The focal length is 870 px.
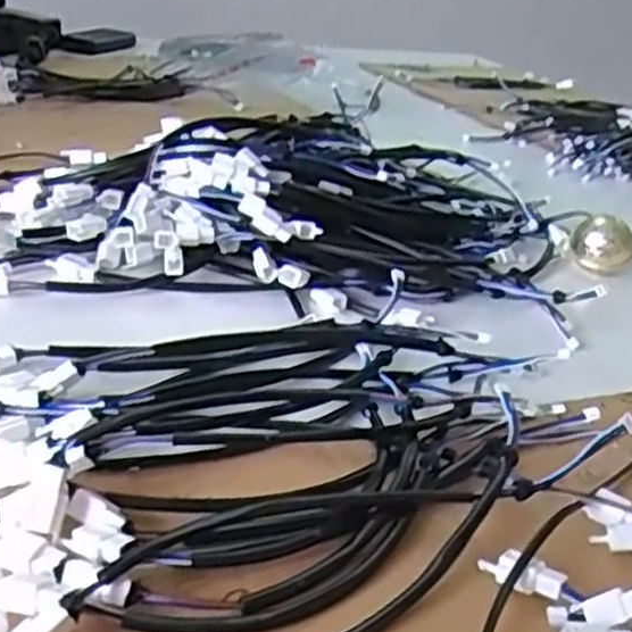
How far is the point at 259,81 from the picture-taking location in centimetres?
142.7

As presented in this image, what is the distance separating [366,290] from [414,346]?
0.129m

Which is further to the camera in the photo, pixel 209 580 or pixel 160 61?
pixel 160 61

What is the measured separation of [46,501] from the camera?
0.405 meters

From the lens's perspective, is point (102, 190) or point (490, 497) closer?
point (490, 497)

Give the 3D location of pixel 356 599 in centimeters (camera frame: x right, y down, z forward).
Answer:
(1.8, 12.8, 39.4)

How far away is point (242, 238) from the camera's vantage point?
735 mm

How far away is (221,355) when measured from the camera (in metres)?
0.582

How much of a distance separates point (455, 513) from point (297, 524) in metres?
0.083

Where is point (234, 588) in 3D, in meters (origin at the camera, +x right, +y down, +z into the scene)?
(-0.036, 0.122, 0.394)

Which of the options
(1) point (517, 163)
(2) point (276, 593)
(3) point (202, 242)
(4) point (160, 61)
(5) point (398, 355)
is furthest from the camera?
(4) point (160, 61)

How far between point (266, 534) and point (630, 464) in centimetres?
23.6

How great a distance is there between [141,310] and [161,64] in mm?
929

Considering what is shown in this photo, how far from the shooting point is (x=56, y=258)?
27.28 inches

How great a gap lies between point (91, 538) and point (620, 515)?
26.6 centimetres

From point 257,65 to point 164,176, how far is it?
2.405 feet

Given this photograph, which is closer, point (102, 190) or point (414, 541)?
point (414, 541)

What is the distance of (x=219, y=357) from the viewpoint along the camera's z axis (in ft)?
1.909

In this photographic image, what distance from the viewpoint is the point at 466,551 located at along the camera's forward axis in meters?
0.420

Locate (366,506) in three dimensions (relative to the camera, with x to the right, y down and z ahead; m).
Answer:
(0.026, 0.096, 0.442)

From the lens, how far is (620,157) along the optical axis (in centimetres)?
120.5

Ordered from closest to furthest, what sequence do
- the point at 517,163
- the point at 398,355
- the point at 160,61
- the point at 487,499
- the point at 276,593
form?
the point at 276,593 < the point at 487,499 < the point at 398,355 < the point at 517,163 < the point at 160,61

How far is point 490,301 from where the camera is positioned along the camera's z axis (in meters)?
0.738
